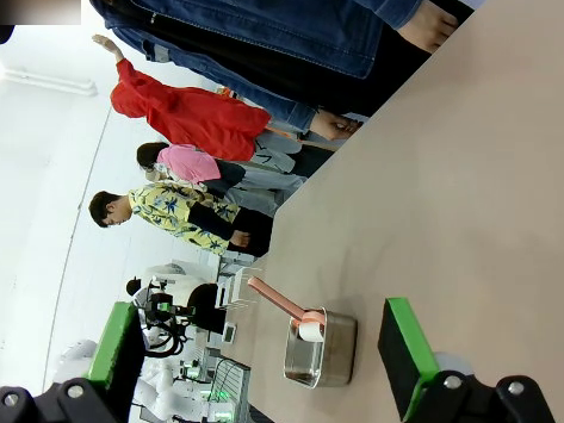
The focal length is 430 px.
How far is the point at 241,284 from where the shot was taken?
7.743ft

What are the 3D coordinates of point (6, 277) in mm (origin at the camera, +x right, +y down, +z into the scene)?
(-2901, 719, 3890)

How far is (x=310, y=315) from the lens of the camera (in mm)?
671

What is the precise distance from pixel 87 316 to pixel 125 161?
1.753 m

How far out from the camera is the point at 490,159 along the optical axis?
423mm

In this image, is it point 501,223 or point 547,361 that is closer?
point 547,361

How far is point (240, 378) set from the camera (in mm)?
2121

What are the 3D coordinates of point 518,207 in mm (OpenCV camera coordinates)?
(225, -2, 370)

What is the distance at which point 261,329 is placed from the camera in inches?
47.06

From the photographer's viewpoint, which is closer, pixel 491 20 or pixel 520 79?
pixel 520 79

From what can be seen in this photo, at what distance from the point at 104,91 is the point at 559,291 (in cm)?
492.4

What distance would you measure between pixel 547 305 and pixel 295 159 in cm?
223.2

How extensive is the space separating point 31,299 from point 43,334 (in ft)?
1.270

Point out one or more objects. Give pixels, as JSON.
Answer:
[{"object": "pan", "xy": [321, 350]}]

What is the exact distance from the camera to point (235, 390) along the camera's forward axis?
7.047ft

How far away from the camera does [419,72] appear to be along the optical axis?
61.2 cm

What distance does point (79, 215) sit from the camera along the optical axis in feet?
14.075

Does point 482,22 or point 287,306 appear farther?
point 287,306
